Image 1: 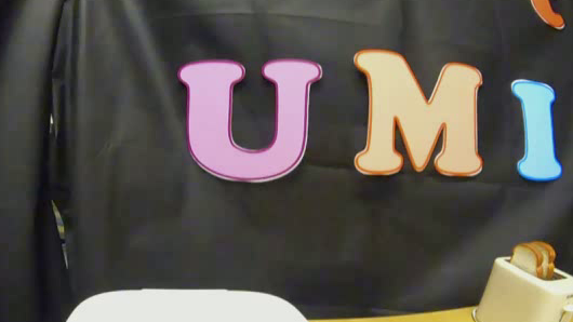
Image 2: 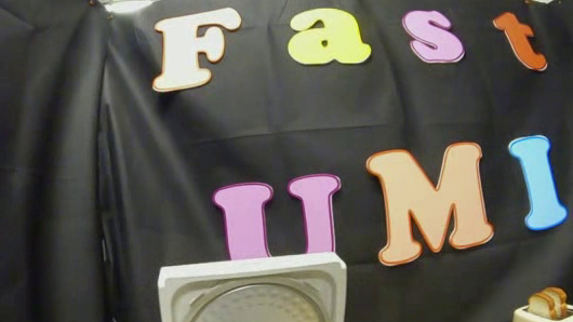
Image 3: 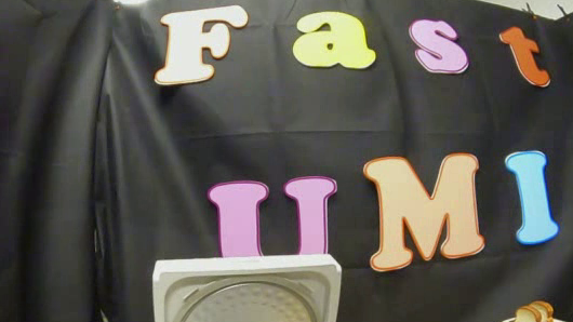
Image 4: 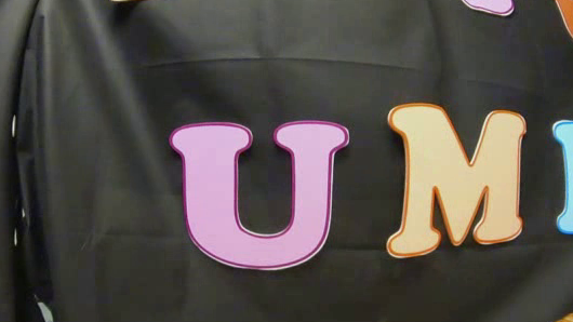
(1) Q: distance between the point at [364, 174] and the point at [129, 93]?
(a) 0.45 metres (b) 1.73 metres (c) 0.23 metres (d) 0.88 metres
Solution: (a) 0.45 metres
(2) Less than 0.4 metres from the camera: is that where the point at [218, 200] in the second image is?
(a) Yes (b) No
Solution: (b) No
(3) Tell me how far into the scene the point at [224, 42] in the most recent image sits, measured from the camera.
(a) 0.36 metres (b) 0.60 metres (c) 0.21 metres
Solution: (b) 0.60 metres
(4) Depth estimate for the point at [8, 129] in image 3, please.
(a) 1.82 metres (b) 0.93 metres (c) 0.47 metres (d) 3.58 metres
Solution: (c) 0.47 metres
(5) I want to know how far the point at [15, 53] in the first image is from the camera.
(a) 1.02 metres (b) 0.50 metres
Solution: (b) 0.50 metres
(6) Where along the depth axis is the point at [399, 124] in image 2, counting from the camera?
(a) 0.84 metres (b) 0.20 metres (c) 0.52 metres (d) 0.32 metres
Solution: (a) 0.84 metres
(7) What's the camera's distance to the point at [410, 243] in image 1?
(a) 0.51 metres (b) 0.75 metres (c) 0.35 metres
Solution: (b) 0.75 metres
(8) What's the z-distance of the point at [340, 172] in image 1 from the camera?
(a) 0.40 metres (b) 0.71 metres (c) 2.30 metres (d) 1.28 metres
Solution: (b) 0.71 metres
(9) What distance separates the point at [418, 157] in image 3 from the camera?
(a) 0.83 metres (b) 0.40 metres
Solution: (a) 0.83 metres
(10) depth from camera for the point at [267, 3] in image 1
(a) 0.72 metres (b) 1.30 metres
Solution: (a) 0.72 metres
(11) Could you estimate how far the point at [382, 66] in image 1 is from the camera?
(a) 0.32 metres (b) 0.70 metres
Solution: (b) 0.70 metres
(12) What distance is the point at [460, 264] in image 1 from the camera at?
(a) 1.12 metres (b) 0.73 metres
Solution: (b) 0.73 metres
